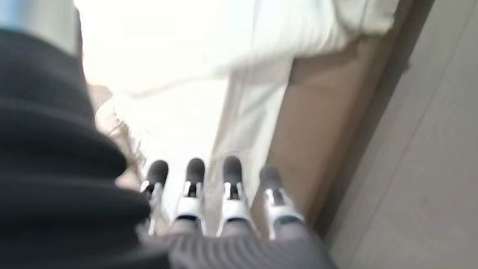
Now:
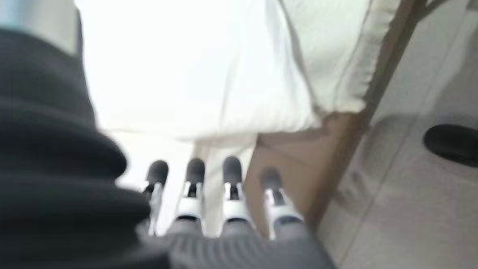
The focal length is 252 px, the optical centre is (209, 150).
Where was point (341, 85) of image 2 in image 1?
[369, 3]
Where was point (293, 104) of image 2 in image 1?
[319, 20]
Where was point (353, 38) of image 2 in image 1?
out of view
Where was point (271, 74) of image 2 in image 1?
out of view
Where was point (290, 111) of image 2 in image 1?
[316, 27]
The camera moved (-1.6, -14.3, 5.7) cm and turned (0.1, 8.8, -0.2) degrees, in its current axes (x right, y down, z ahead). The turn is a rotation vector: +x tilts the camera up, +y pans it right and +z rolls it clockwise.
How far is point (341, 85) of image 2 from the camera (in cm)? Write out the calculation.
In image 1: (369, 3)
Lens distortion: too large to triangulate
Estimated depth: about 43.1 cm
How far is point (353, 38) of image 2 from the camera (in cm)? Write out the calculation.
In image 1: out of view, so can't triangulate
Estimated depth: about 41.9 cm
